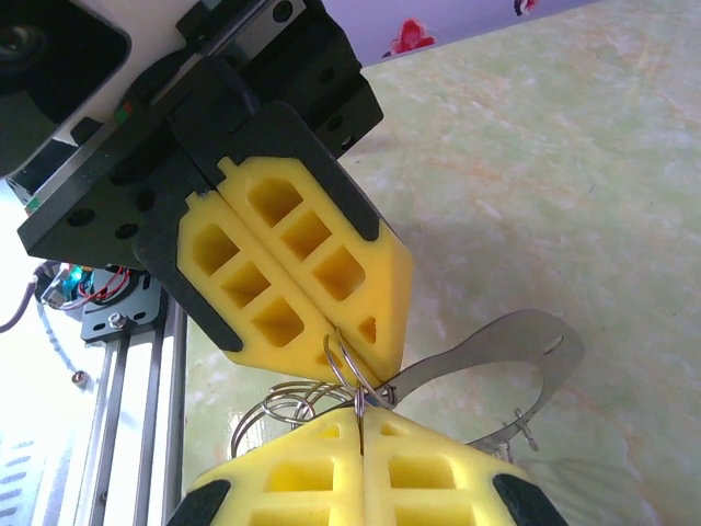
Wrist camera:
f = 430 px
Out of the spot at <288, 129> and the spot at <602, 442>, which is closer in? the spot at <288, 129>
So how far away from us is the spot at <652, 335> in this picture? about 10.8 in
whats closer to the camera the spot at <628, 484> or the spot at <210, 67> the spot at <210, 67>
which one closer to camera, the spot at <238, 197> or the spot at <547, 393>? the spot at <238, 197>
